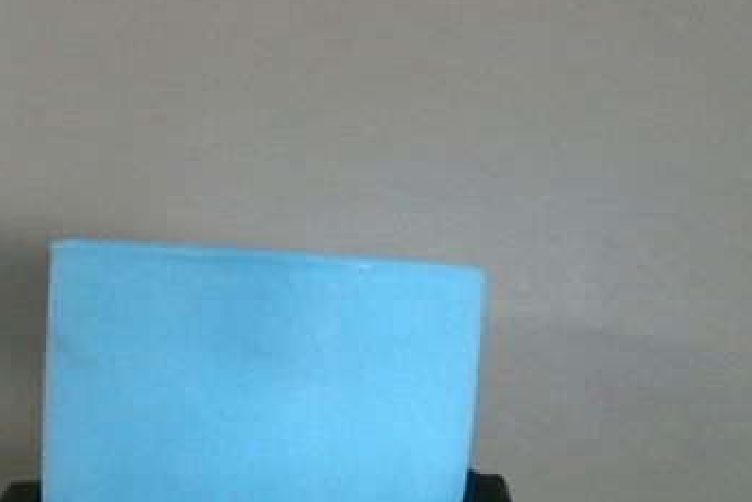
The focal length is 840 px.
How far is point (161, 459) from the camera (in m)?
0.120
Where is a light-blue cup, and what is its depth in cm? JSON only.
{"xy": [259, 411], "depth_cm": 11.7}
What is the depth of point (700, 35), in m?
0.278
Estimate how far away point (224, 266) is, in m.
0.115
